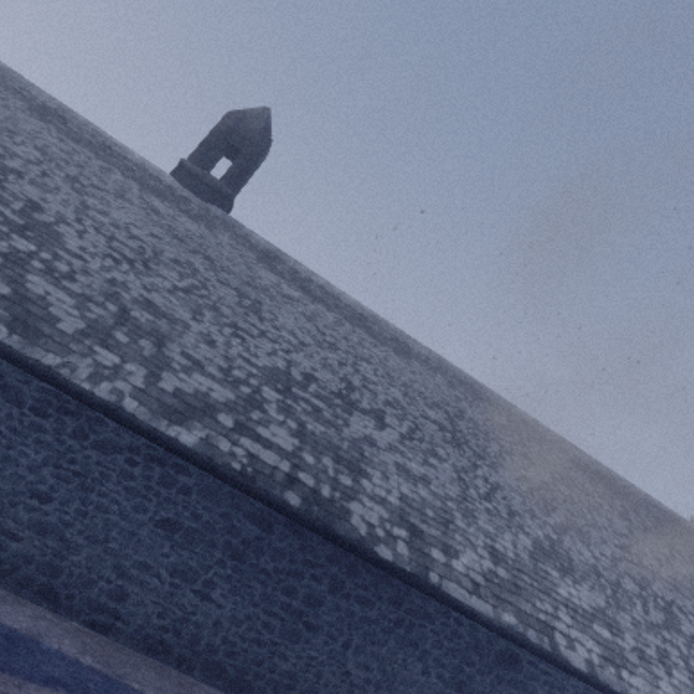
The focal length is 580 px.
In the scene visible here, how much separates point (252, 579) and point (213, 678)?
4.95 feet

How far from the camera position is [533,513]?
1523 cm

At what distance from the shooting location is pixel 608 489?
19248mm

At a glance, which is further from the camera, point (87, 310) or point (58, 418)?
point (87, 310)

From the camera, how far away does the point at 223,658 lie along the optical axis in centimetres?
1038

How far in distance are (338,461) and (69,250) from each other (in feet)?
23.2

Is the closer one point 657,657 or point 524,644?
point 524,644

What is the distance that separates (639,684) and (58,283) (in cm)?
1459

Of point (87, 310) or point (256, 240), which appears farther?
point (256, 240)

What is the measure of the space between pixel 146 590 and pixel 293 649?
2.68 meters

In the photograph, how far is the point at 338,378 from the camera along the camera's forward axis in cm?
1489

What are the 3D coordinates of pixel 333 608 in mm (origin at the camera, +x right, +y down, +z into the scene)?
(-151, 4596, 10944)

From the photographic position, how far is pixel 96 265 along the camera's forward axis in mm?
12733

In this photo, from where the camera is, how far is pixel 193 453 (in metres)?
10.4

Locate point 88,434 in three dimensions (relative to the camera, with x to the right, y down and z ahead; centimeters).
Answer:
(-413, 135, 1023)

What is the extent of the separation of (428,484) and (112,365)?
283 inches

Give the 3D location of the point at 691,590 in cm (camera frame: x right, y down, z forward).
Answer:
(1049, 734, 1717)

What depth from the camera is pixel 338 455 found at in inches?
493

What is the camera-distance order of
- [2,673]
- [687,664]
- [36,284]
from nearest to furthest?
[2,673]
[36,284]
[687,664]

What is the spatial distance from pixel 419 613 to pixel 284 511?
3309 mm

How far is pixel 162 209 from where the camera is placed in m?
16.4

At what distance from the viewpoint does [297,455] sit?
11.8 meters

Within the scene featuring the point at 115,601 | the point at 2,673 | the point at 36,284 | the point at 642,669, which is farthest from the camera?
the point at 642,669
